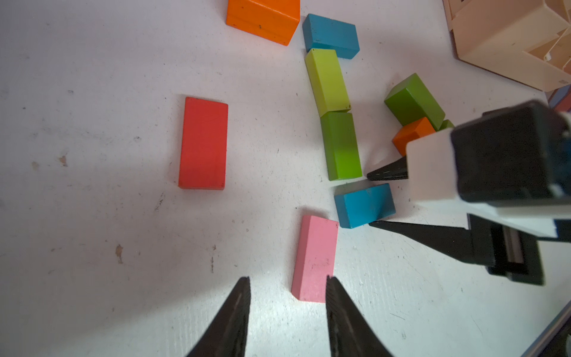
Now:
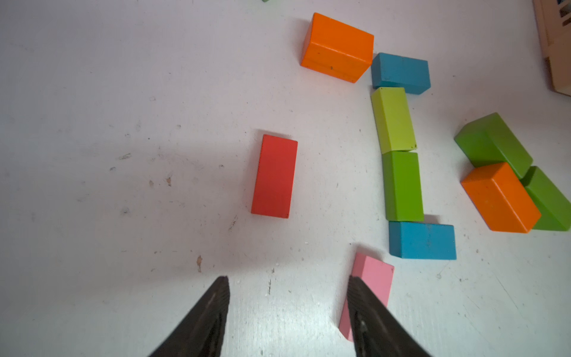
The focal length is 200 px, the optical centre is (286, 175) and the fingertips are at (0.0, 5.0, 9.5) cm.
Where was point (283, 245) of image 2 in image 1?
[224, 219]
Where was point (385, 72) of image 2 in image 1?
[316, 34]
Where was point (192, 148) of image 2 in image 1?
[94, 118]
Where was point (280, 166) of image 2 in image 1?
[210, 132]
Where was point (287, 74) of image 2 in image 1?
[211, 33]
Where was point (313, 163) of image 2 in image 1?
[250, 129]
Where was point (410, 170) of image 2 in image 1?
[346, 130]
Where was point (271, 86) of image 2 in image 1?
[193, 45]
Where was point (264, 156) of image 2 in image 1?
[189, 122]
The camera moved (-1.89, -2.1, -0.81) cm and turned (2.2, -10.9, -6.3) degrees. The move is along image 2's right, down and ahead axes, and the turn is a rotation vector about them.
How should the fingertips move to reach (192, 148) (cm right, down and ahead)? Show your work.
Match in image 1: (94, 118)
Lens distortion: small
With the camera's turn undone = (94, 118) rotated by (-2.2, 10.9, 6.3) degrees = (163, 118)
Parallax in y = 118 - 148 = -30 px
Pixels from centre = 118 - 175 = -57 px
Depth = (focal length · move down - pixels from centre · move ahead) / parallax = (200 · (-2.1) - (-57) · (-0.81)) / (-30) = (-420 - 46.17) / (-30) = -466.17 / (-30) = 15.5 cm
Right of the camera = (x - centre x) · depth / focal length = (192 - 286) · 15.5 / 200 = -7.3 cm
Down from the camera = (y - centre y) · depth / focal length = (148 - 175) · 15.5 / 200 = -2.1 cm
Offset = (right, down, depth) - fingertips = (-7.3, -2.1, 15.5) - (0.0, 5.0, 9.5) = (-7.3, -7.1, 6.0) cm
Between the fingers? no
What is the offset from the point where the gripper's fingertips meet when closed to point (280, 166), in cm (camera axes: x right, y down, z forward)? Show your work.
Match in image 1: (210, 132)
Lens distortion: small, but non-square pixels can throw off triangulation
Depth ≈ 16.0 cm
Right of the camera = (x - centre x) · depth / focal length = (280 - 286) · 16.0 / 200 = -0.5 cm
Down from the camera = (y - centre y) · depth / focal length = (166 - 175) · 16.0 / 200 = -0.7 cm
Offset = (right, down, depth) - fingertips = (-0.5, -0.7, 16.0) - (0.0, 5.0, 9.5) = (-0.5, -5.7, 6.5) cm
Between the fingers? no
